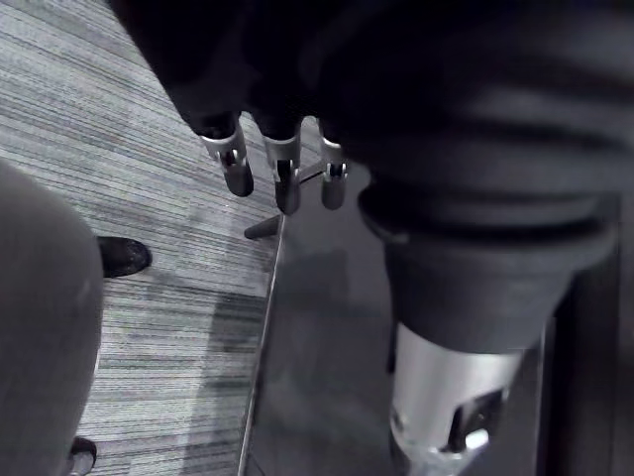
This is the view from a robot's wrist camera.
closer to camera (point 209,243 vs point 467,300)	Point 467,300.
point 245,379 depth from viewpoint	25.3 inches.
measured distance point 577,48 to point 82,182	24.7 inches.
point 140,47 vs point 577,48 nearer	Point 577,48.
